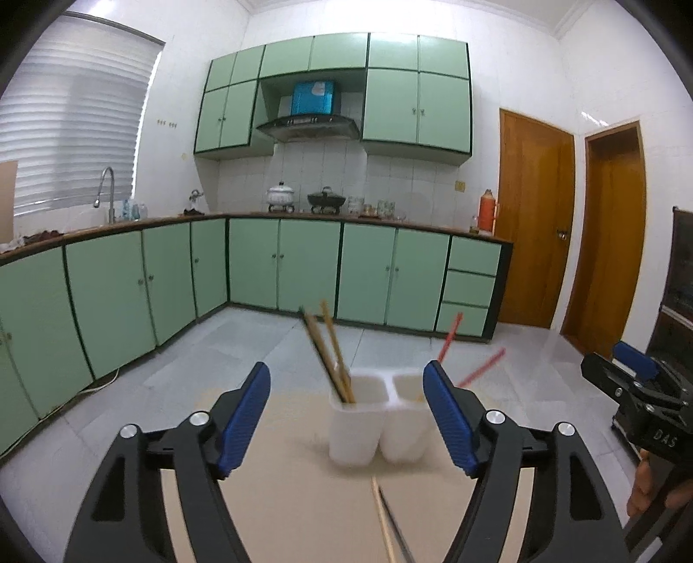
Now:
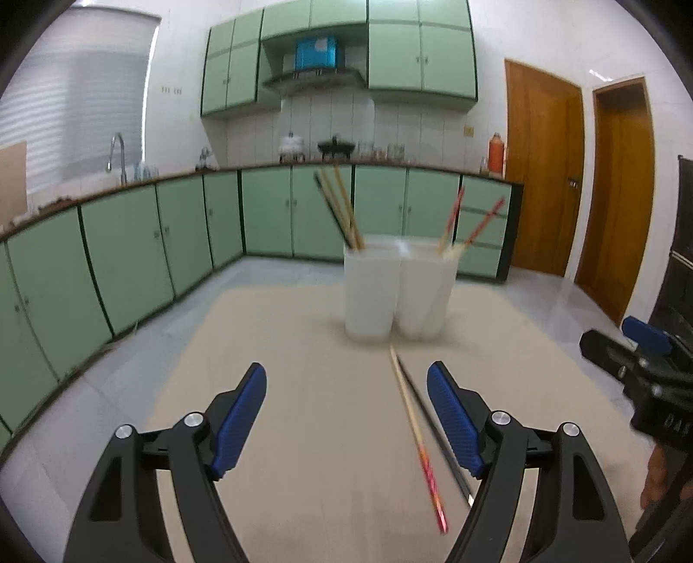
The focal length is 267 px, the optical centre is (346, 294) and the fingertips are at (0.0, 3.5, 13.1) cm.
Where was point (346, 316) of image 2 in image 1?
[330, 440]
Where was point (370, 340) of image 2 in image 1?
[353, 466]
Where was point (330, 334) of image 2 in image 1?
[313, 459]
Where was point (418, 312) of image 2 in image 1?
[402, 444]
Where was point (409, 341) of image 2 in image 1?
[391, 466]
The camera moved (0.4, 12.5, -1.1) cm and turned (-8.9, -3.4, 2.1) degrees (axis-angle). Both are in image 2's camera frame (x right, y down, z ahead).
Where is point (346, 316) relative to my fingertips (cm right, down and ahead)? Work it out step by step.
Same point in image 1: (330, 440)
Lens distortion: too large to triangulate
Estimated depth ≈ 35.9 cm
Right of the camera = (x - centre x) · depth / focal length = (346 - 346) · 35.9 / 267 = 0.0 cm
Down from the camera = (y - centre y) · depth / focal length = (316 - 294) · 35.9 / 267 = 3.0 cm
From the fingertips = (right, down, depth) - fingertips = (0.0, 3.0, 35.9) - (0.0, 3.5, 13.1) = (0.0, -0.5, 22.8) cm
Between the fingers? no
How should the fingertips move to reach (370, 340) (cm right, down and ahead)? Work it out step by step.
Same point in image 1: (353, 466)
Lens distortion: too large to triangulate
Estimated depth ≈ 35.7 cm
Right of the camera ≈ 3.4 cm
Down from the camera ≈ 6.3 cm
From the fingertips = (right, down, depth) - fingertips = (3.4, 6.3, 35.7) - (0.0, 3.5, 13.1) = (3.4, 2.8, 22.6) cm
Between the fingers? no
